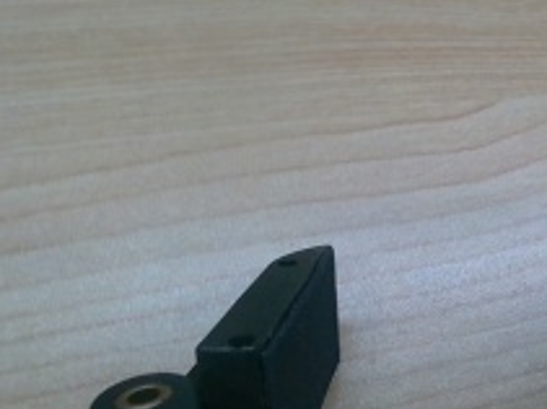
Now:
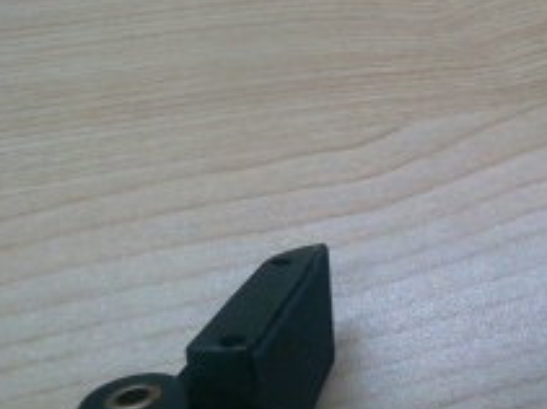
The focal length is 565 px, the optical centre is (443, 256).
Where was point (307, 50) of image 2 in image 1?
[394, 18]
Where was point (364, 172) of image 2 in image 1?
[463, 144]
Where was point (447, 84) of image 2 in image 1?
[533, 63]
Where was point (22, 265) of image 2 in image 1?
[131, 218]
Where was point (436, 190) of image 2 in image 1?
[533, 166]
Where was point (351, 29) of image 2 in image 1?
[436, 0]
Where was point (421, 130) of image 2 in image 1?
[513, 107]
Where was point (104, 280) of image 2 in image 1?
[220, 237]
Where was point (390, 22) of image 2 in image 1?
out of view
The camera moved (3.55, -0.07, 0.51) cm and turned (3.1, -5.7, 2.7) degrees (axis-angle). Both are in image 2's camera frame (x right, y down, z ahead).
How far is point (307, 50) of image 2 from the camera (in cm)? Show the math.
Same point in image 1: (394, 18)
Lens distortion: small
Corrected for the turn = (394, 18) rotated by (-3.1, 5.7, -2.7) degrees = (441, 55)
Shift in x = 441 − 307 = 134 px
Pixels from centre = 441 − 443 = -2 px
Depth = (focal length × move right − pixels from centre × move ahead) / shift = (565 × 3.55 − (-2) × 0.51) / 134 = (2005.75 − (-1.02)) / 134 = 2006.77 / 134 = 15.0 cm
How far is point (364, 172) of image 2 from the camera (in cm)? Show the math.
Same point in image 1: (463, 144)
Lens distortion: small
Corrected for the turn = (463, 144) rotated by (-3.1, 5.7, -2.7) degrees = (515, 173)
Shift in x = 515 − 364 = 151 px
Pixels from centre = 515 − 443 = 72 px
Depth = (focal length × move right − pixels from centre × move ahead) / shift = (565 × 3.55 − 72 × 0.51) / 151 = (2005.75 − 36.72) / 151 = 1969.03 / 151 = 13.0 cm
